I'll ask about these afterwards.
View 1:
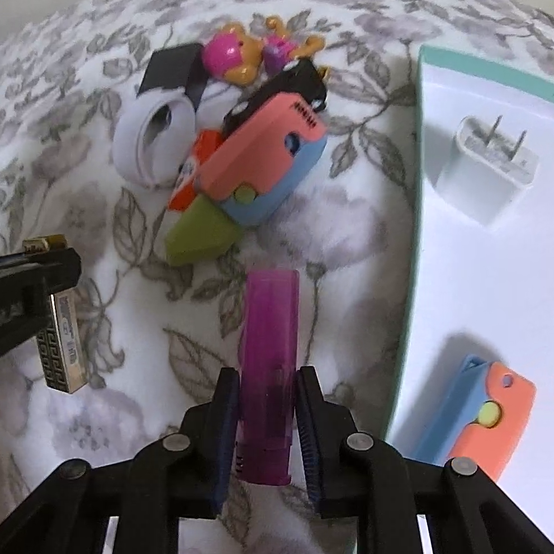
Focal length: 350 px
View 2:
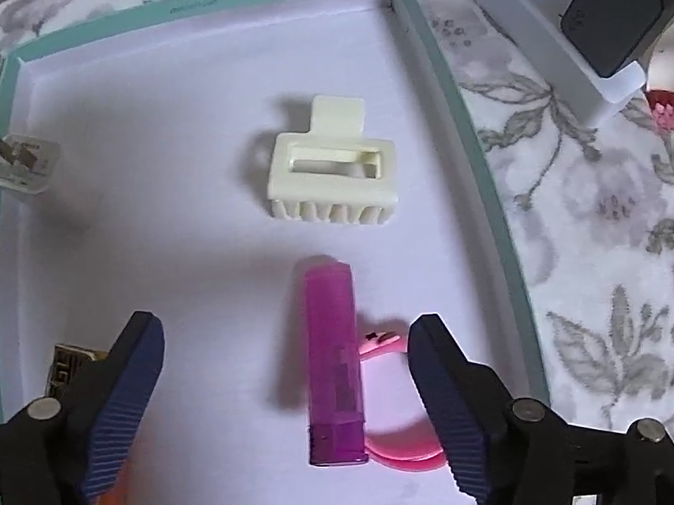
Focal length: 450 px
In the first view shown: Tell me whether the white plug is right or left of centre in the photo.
right
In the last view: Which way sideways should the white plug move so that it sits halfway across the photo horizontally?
right
